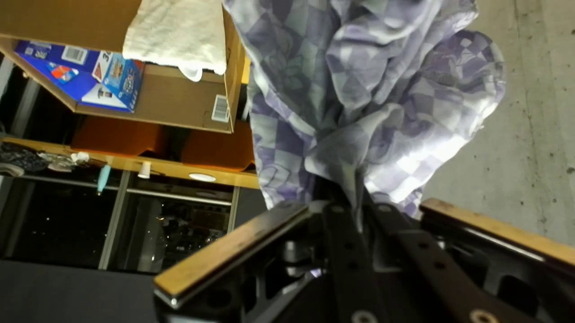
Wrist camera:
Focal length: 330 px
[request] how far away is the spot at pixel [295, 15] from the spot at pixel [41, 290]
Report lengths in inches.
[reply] 124.3 in.
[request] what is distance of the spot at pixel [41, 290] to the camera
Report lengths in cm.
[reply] 248.5 cm.
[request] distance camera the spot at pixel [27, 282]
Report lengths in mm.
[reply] 2493 mm.
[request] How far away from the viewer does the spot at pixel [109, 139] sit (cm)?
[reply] 241.0 cm.
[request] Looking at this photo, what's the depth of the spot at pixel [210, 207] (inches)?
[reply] 124.3 in.
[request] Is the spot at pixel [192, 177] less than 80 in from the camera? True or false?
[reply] False.
